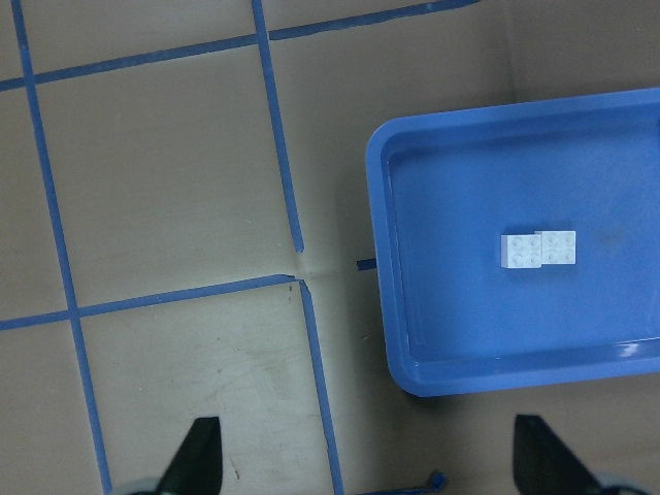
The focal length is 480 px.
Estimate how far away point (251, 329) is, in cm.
48.9
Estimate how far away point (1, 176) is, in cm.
48.7
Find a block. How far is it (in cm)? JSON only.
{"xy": [521, 250], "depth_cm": 45.8}
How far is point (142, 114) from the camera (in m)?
0.480
